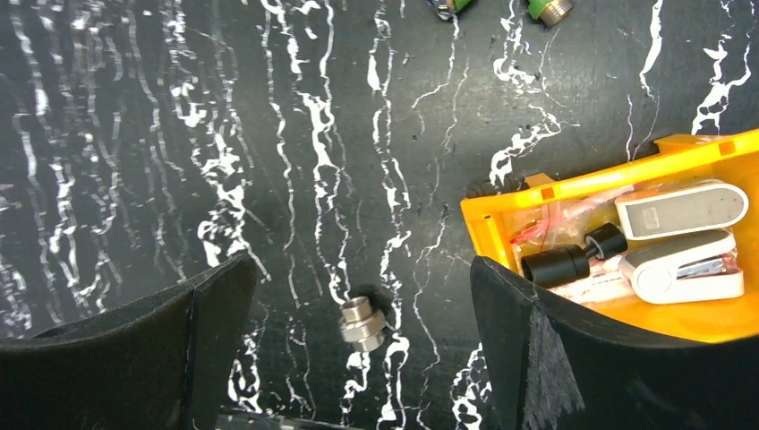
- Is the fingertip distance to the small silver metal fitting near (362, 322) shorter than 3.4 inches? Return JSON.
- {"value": false}
